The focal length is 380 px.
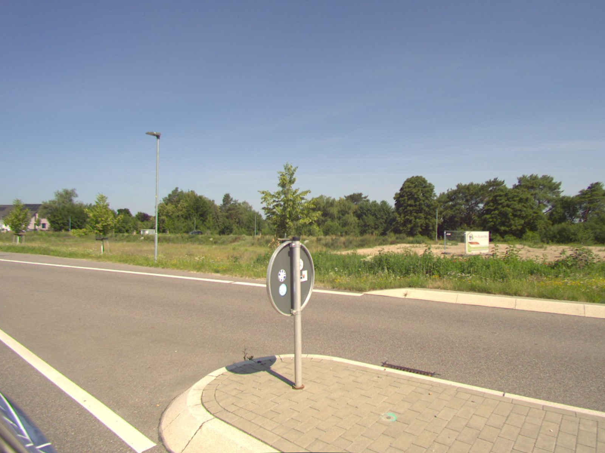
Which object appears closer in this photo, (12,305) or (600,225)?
(12,305)

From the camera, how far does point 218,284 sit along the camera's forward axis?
387 inches

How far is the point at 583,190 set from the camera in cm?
6467

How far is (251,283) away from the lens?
32.8 ft

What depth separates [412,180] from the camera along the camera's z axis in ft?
248

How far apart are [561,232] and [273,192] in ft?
197

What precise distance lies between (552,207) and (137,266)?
76742 millimetres

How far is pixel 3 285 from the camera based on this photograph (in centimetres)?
1044

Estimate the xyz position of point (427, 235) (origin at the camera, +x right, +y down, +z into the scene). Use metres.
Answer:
(26.44, 1.85, 78.78)

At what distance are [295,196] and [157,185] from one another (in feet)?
20.2

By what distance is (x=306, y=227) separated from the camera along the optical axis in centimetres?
1339

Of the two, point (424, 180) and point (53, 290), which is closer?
point (53, 290)

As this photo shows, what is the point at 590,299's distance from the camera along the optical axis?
6.50 meters

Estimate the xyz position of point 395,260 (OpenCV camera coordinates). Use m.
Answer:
(5.23, 1.84, 21.05)

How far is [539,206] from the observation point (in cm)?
6548

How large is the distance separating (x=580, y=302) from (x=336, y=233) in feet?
235

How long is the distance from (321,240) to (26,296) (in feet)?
182

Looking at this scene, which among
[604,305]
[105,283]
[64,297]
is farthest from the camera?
[105,283]

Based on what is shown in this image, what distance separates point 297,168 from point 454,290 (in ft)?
24.3

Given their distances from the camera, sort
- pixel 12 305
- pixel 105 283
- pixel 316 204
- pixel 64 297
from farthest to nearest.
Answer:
1. pixel 316 204
2. pixel 105 283
3. pixel 64 297
4. pixel 12 305

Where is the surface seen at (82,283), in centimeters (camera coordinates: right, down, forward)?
(-598, 150, 1041)

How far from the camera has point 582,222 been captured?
58.7 m
